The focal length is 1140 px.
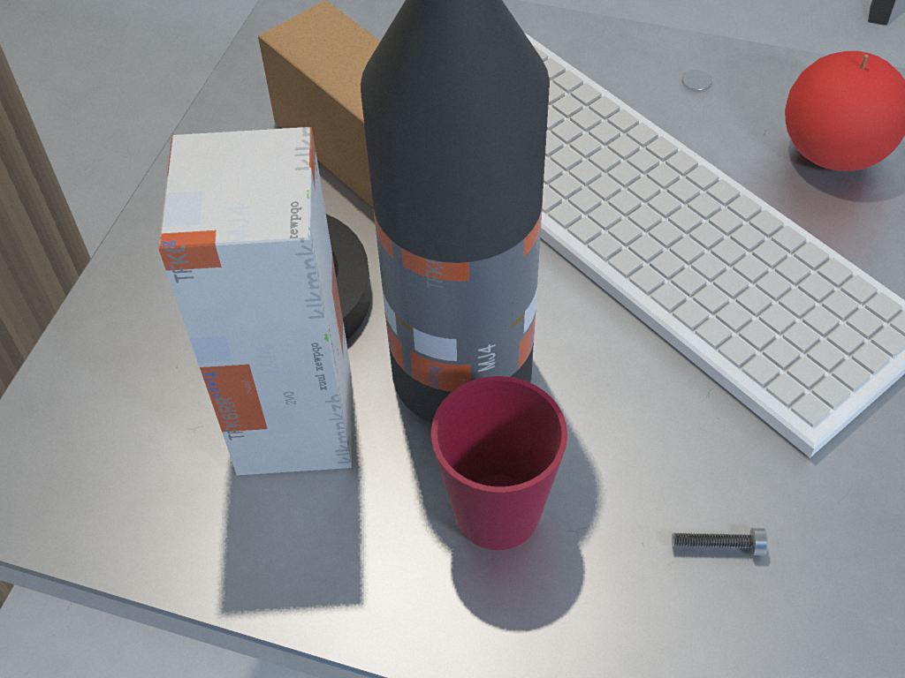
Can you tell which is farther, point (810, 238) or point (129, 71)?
point (129, 71)

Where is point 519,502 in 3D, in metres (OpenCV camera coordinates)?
(0.034, 0.084, 0.584)

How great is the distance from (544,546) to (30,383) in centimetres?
33.7

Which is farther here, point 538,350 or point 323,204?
point 538,350

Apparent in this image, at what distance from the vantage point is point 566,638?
0.613 m

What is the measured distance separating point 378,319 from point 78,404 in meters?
0.195

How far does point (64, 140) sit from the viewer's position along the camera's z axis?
6.432 ft

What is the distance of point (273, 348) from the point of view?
57.7 cm

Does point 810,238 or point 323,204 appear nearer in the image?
point 323,204

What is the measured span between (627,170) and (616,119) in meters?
0.052

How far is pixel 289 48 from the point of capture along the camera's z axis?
0.780 meters

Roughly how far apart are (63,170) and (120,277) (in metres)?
1.250

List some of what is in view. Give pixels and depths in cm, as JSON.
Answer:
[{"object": "keyboard", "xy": [714, 266], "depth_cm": 74.2}, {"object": "cup", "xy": [498, 453], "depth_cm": 65.3}]

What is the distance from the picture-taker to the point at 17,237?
1.303m

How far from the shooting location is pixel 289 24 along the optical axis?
795 mm

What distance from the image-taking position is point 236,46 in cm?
90.8

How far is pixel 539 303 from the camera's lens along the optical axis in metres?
0.748

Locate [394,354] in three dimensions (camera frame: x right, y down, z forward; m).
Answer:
(-0.034, 0.009, 0.671)
